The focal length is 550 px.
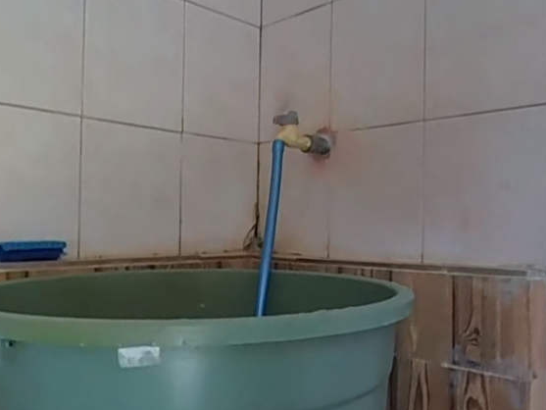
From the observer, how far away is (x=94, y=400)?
0.424m

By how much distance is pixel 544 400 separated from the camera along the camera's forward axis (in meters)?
0.701

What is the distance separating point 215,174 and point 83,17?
36.3 cm

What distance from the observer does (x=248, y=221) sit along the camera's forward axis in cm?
112.5

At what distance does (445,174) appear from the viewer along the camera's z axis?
846mm

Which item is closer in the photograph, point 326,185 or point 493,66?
point 493,66

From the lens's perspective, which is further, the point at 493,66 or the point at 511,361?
the point at 493,66

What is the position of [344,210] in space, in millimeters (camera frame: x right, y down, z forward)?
(142, 11, 1094)

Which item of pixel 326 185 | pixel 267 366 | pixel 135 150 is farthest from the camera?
pixel 326 185

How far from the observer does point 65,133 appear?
84.8cm

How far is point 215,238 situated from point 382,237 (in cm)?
32.2

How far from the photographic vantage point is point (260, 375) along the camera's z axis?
42.0 centimetres

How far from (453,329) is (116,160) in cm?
59.3

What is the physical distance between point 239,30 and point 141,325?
0.837 metres

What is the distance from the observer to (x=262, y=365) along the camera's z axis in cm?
41.7

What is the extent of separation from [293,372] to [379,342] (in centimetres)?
10.3

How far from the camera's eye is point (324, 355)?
1.448ft

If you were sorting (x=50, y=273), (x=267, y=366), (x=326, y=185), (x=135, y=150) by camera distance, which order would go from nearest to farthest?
(x=267, y=366), (x=50, y=273), (x=135, y=150), (x=326, y=185)

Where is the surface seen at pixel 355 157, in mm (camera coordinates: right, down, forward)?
(151, -87, 1012)

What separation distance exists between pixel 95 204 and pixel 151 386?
0.536 m

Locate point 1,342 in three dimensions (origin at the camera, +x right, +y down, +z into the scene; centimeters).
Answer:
(-21.3, 10.8, 43.1)

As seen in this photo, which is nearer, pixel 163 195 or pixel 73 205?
pixel 73 205

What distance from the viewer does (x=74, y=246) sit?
86.6 centimetres
